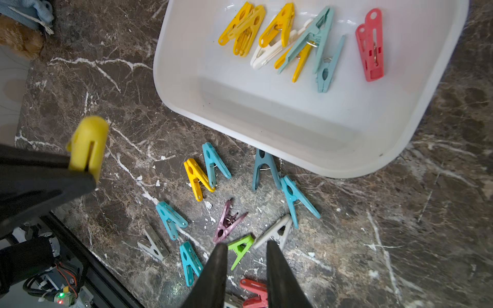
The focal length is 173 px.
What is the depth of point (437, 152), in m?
0.164
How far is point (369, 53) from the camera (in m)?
0.164
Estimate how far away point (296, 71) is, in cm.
19.2
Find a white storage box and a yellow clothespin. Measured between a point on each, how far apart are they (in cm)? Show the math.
White storage box: pixel (266, 112), depth: about 21.4 cm
Yellow clothespin: pixel (88, 143), depth: about 10.1 cm
Offset in the image plane: about 12.6 cm
Depth offset = 21.4 - 10.1 = 11.3 cm
Total distance = sqrt(offset in the image plane^2 + depth offset^2) = sqrt(12.6^2 + 11.3^2) = 16.9 cm
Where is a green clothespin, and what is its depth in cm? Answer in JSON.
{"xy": [239, 248], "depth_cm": 22.3}
